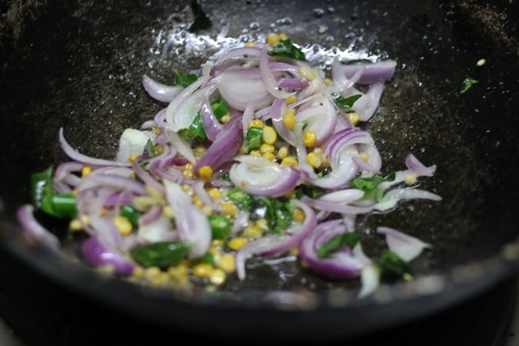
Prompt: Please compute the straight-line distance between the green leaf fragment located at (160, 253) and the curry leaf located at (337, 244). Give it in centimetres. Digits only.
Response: 8.2

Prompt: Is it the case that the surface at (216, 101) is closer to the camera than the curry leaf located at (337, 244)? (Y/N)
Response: N

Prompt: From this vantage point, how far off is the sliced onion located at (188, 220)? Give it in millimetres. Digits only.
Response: 389

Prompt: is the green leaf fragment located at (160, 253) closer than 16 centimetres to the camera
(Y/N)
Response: N

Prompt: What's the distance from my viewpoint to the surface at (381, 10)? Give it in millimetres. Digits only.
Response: 506

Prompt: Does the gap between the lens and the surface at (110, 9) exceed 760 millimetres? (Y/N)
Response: N

